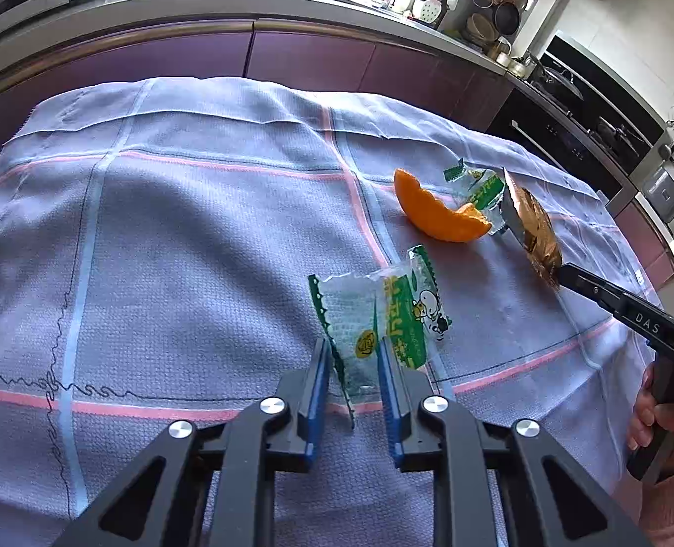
Question: Of point 306,247 and point 272,380, which lies nearer to the camera? Answer in JSON.
Answer: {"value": "point 272,380"}

Question: Measure the straight-line distance from point 306,247 to point 475,397. Measure in cm. Answer in JSON.
Answer: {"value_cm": 12.0}

Question: I'm wondering how far point 126,200 is from point 443,300. Measure in cm. Answer in JSON.
Answer: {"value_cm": 18.6}

Question: whether point 475,397 is farther from the viewer than point 425,239
Answer in JSON.
Answer: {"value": false}

